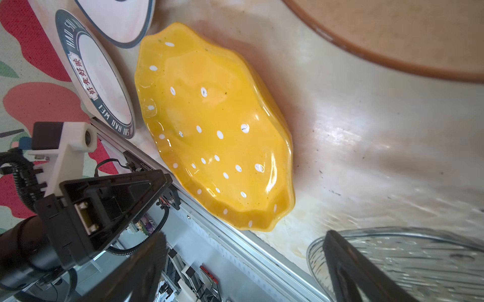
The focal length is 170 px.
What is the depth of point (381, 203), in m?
0.111
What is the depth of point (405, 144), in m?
0.089
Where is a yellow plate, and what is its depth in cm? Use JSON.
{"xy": [215, 123], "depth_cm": 15.7}
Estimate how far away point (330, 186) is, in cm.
12.8
